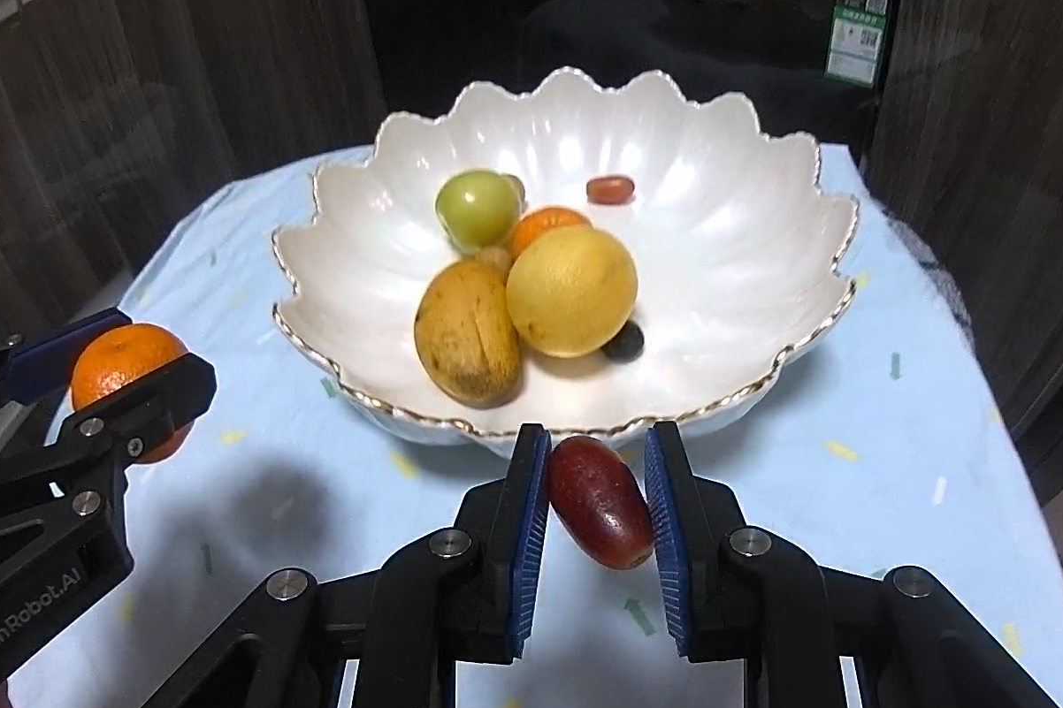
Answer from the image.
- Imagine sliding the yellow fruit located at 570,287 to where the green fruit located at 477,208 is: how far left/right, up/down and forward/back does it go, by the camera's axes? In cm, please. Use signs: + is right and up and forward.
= -5.3, +4.4, +6.9
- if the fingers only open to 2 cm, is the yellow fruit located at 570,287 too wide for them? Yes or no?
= yes
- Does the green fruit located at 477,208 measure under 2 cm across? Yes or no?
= no
